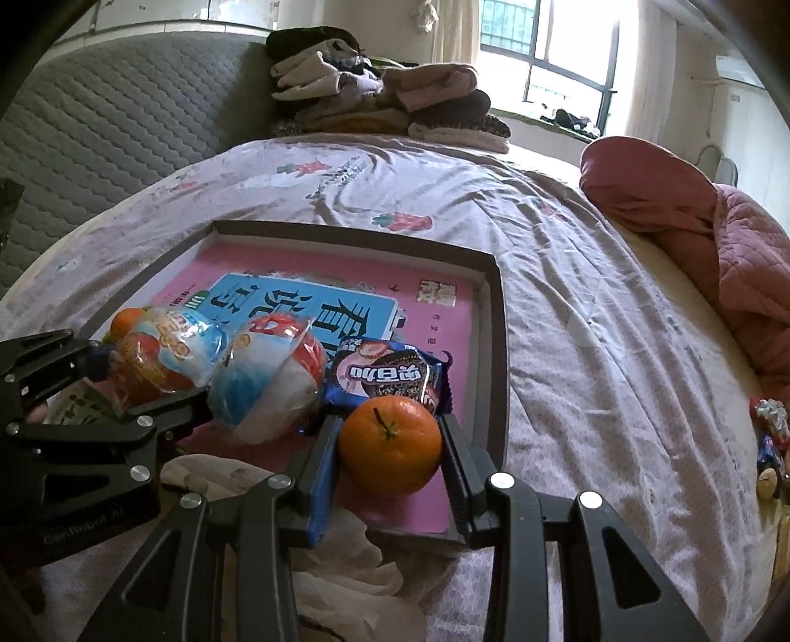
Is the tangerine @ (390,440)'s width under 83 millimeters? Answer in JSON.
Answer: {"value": true}
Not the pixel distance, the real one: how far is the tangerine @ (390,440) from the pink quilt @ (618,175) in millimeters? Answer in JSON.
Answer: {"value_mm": 775}
